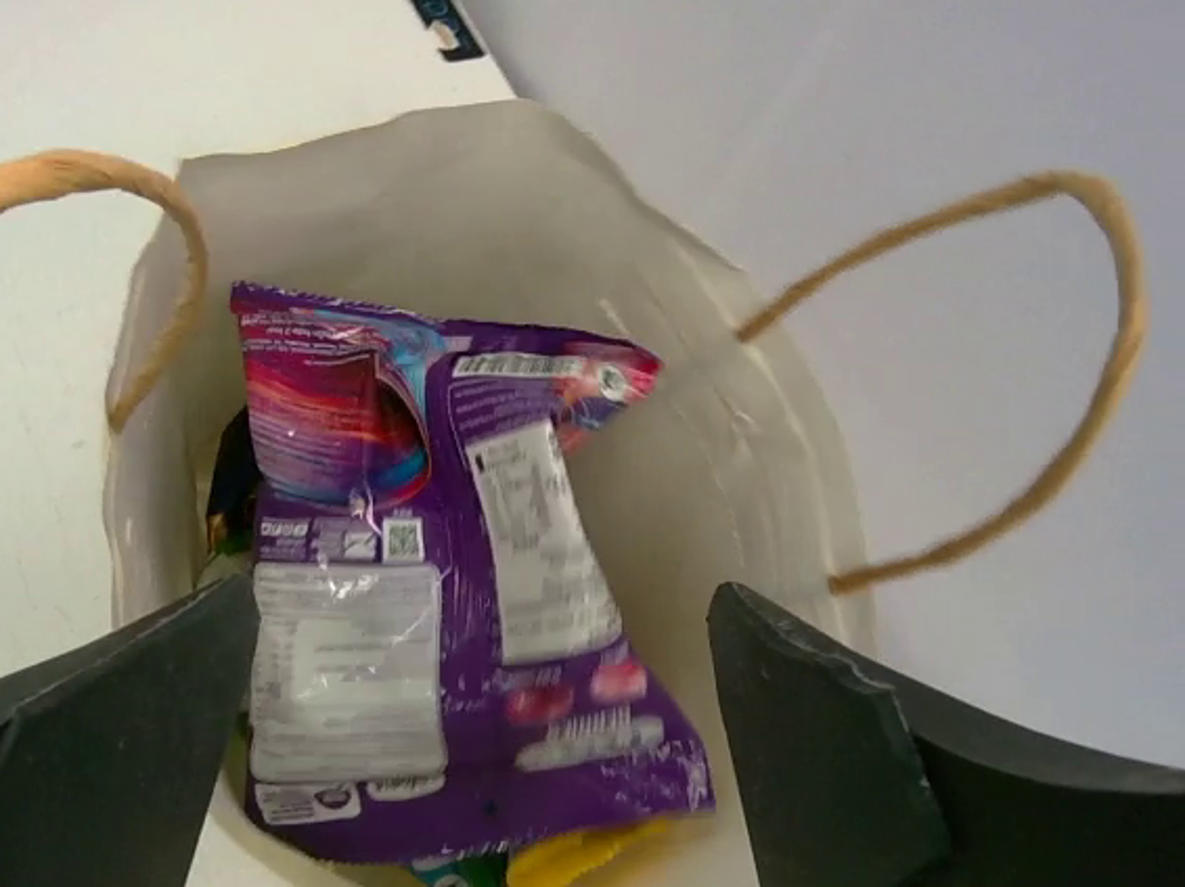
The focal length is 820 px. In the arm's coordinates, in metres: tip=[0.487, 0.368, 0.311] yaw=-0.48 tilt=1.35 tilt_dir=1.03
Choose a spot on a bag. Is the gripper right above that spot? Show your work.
Bag: at (488, 214)
Going straight down, the gripper lands at: (343, 791)
Gap right in the image ≈ 0.010 m
Gap up in the image ≈ 0.144 m
Image right, in the arm's axes = (cos(yaw), sin(yaw)) = (cos(-0.48), sin(-0.48)) = (0.887, -0.462)
Image up, in the arm's axes = (-sin(yaw), cos(yaw)) = (0.462, 0.887)
Move = gap right × image right + gap up × image up = 0.010 × (0.887, -0.462) + 0.144 × (0.462, 0.887) = (0.075, 0.123) m
Goal = tip + move = (0.487, 0.368) + (0.075, 0.123) = (0.562, 0.491) m
Distance to move = √(0.075² + 0.123²) = 0.144 m
Lined up (within 0.02 m)? 0.144 ≥ 0.02, so no
